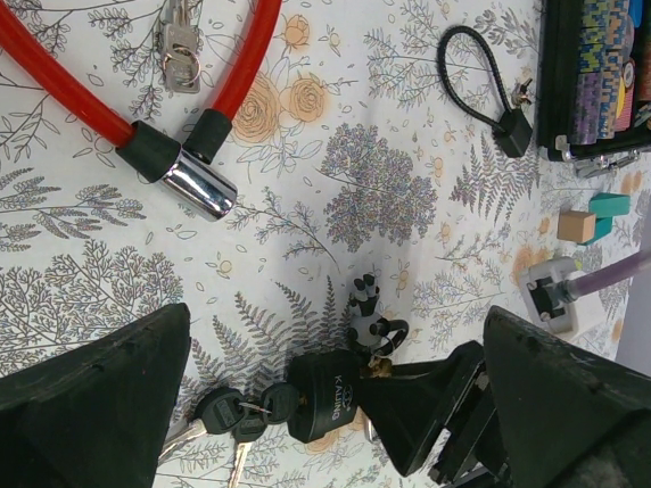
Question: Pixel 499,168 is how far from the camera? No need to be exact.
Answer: 18 inches.

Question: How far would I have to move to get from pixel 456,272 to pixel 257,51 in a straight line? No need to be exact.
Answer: 11 inches.

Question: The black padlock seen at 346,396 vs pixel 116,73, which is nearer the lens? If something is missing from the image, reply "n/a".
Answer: Pixel 116,73.

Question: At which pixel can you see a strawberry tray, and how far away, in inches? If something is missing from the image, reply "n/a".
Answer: n/a

